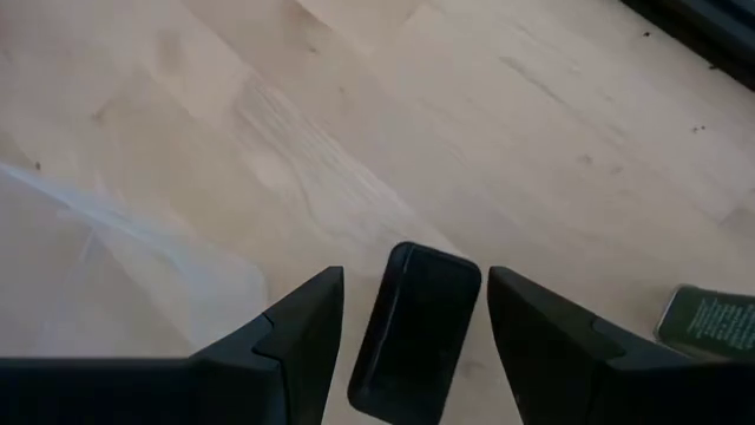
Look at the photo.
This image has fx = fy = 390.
How far does the arm still need to advance before the fingertips are even with the green label near x=708, y=319?
Still 3.5 cm.
Where is the black box near x=412, y=331 relative to my fingertips, in my own frame?
Estimate: 0.0 cm to the left, 2.2 cm down and 0.5 cm forward.
The green label near x=708, y=319 is the target. How far do I shift sideways and vertically to align?
Needs 12.3 cm to the right and 4.0 cm down to point at the green label near x=708, y=319.
